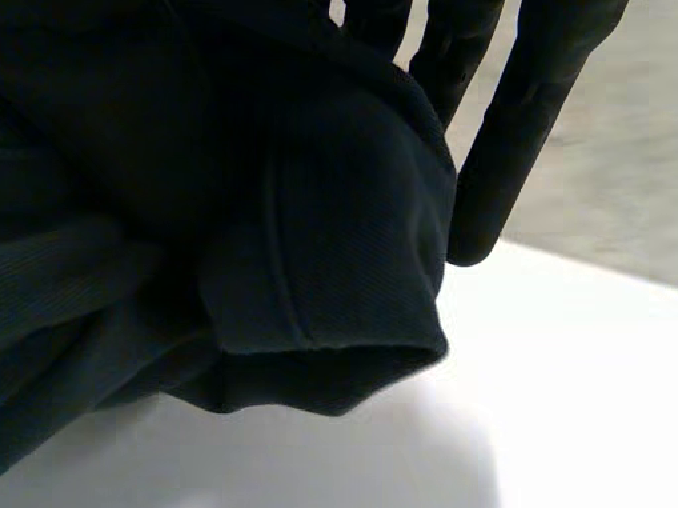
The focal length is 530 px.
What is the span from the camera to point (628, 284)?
1.609 feet

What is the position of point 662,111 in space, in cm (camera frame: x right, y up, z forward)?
(29.2, 12.9, 49.1)

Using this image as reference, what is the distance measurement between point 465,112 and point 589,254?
188 millimetres

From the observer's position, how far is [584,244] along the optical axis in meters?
0.538

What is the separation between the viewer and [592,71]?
0.493 metres

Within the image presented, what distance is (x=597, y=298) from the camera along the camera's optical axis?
1.402 ft

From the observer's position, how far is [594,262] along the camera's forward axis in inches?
21.27

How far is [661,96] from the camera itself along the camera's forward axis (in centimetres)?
48.8

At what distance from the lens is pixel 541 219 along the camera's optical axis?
0.539m

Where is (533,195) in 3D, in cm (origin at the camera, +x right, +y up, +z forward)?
(19.3, 5.8, 53.5)

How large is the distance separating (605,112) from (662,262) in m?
0.156

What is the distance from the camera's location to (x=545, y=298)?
0.393m
